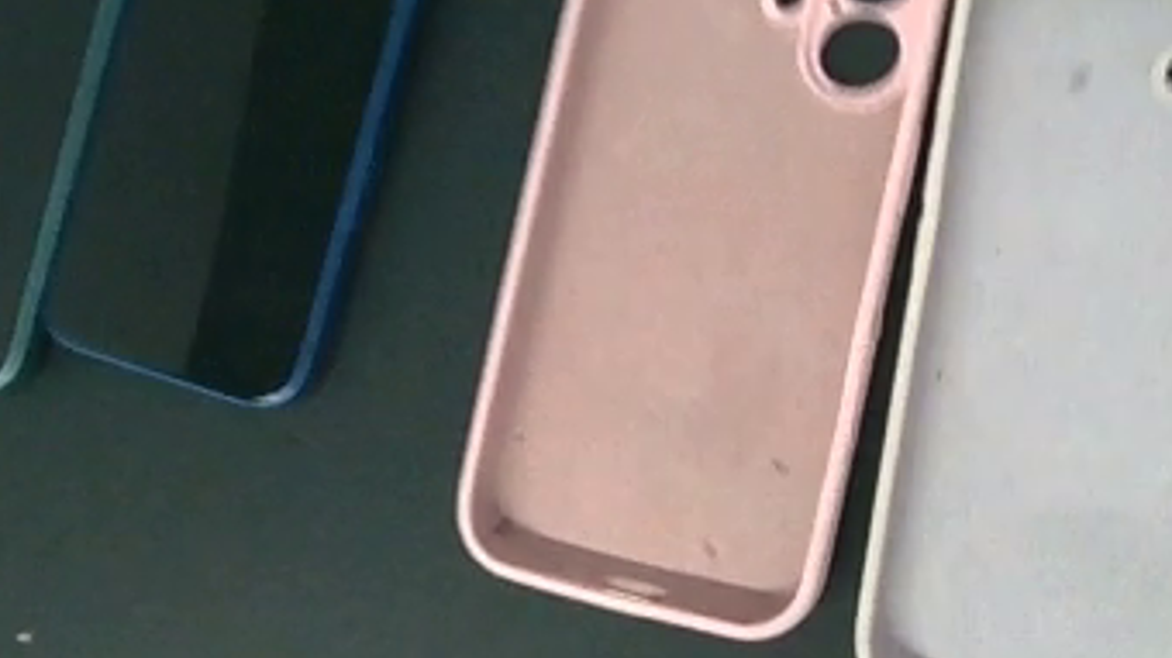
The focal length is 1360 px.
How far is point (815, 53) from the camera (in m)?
0.271
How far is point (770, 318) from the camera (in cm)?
26.8
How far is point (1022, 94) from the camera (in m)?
0.259
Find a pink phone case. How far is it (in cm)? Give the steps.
Location: (687, 315)
Endpoints: (526, 192), (886, 271)
Size in pixels = sqrt((886 - 526)^2 + (271 - 192)^2) = 369 px
True size ≈ 7.6 cm
Depth = focal length * true size / size in pixels = 1360 * 7.6 / 369 = 28.0 cm
